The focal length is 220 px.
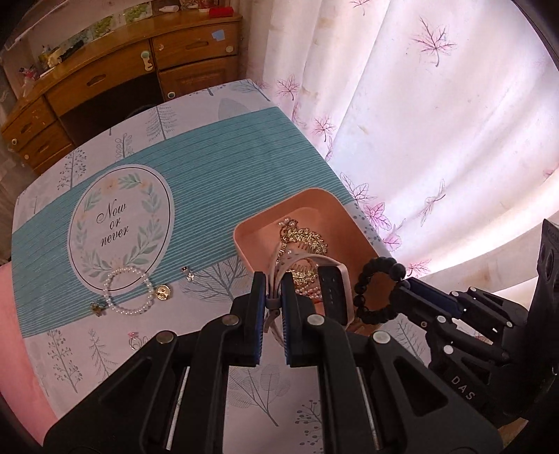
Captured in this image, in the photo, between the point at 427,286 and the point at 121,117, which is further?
the point at 121,117

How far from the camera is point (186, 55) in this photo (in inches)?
23.43

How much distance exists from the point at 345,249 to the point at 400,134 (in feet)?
0.688

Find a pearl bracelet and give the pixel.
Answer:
(127, 291)

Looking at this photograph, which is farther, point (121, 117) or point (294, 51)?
point (121, 117)

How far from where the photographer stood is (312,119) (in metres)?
0.509

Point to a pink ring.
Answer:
(135, 337)

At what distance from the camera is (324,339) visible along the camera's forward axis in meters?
0.065

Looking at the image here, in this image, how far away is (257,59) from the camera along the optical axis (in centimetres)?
56.9

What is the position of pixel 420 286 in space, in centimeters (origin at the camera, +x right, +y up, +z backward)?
(11.6, -5.3, -13.4)

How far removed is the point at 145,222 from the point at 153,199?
0.120ft

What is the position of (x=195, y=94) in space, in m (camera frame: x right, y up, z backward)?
(-0.165, 0.264, -0.375)

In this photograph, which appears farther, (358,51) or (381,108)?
(358,51)

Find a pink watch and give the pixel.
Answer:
(333, 293)

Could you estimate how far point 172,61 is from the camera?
590 mm

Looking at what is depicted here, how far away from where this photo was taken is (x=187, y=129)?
1.081 feet

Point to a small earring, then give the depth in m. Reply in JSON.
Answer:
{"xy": [189, 274], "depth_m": 0.236}

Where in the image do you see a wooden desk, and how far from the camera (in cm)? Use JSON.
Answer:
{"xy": [122, 69], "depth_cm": 50.2}

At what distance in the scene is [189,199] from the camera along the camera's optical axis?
0.276 meters

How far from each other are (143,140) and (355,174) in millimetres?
417

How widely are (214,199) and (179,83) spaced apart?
0.744 meters

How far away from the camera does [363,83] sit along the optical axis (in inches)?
10.75

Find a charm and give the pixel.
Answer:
(96, 308)
